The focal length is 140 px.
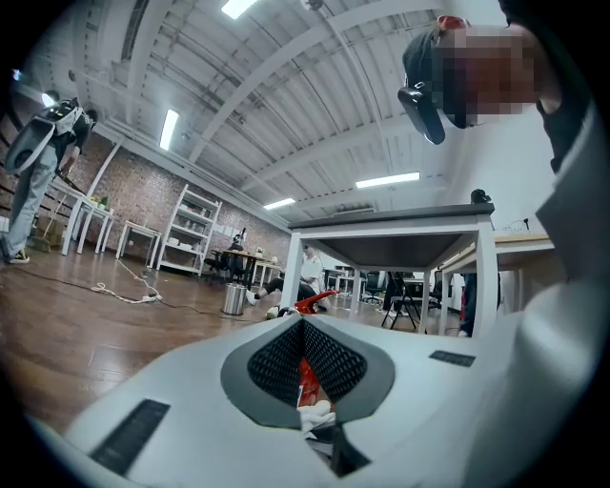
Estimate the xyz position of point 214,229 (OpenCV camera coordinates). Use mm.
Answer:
(-2576, -365, 3797)

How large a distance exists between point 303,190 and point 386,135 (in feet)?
9.053

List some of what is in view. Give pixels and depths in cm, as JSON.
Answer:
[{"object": "bin", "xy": [234, 299], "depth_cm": 131.8}, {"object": "table", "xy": [401, 234], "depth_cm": 40.4}]

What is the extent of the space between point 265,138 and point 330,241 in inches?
111.86

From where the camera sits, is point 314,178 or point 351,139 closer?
point 351,139

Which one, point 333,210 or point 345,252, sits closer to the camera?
point 345,252

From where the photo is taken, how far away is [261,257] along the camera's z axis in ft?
8.359

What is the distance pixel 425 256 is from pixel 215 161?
4.588 m

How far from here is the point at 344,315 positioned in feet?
7.153

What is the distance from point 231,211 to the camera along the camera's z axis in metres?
4.242

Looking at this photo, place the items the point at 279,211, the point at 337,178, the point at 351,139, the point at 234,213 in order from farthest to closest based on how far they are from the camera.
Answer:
the point at 279,211
the point at 234,213
the point at 337,178
the point at 351,139

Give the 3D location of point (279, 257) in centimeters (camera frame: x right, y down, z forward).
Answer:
(-98.5, 67.1, 589.1)

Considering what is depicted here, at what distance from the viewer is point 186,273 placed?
2.978 metres

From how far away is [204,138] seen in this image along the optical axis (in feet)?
6.924

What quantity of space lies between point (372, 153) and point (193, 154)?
3904mm

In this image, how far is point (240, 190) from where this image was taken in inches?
157.25

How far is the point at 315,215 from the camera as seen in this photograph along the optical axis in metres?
5.815

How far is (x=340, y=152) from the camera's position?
261.0 centimetres
